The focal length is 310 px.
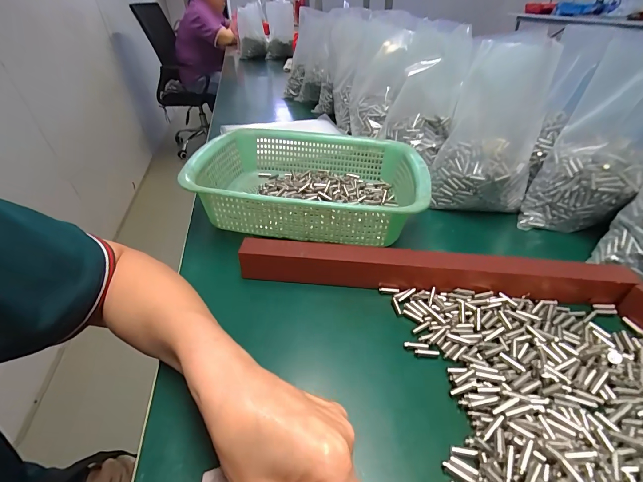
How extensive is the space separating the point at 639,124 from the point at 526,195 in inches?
5.30

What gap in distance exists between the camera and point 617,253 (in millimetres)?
348

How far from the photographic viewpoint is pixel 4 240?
0.638ft

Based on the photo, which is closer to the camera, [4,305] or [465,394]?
[4,305]

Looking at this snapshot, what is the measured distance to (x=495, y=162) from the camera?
1.378ft

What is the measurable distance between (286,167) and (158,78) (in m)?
1.898

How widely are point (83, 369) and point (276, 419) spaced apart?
40.5 cm

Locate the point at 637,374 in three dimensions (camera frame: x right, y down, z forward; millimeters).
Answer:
(260, 110, 258)

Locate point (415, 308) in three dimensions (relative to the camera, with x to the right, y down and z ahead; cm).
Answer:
(9.5, 6.8, 31.6)

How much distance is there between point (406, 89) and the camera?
467mm

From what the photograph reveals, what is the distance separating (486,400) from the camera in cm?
23.4

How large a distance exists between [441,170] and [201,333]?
0.383 metres

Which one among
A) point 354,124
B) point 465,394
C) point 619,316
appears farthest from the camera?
point 354,124

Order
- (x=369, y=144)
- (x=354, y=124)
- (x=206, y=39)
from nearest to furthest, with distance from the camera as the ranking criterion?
(x=369, y=144), (x=354, y=124), (x=206, y=39)

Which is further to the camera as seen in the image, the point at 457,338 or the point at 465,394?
the point at 457,338

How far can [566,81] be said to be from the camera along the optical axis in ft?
1.461

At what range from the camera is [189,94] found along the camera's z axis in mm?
2267

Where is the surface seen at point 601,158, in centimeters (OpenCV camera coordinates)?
(34.2, -10.1, 38.4)

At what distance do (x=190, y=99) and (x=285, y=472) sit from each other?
8.341 ft

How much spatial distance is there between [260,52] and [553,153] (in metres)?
1.379

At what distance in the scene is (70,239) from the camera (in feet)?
0.811

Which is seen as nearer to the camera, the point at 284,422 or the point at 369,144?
the point at 284,422

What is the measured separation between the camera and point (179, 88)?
7.297ft
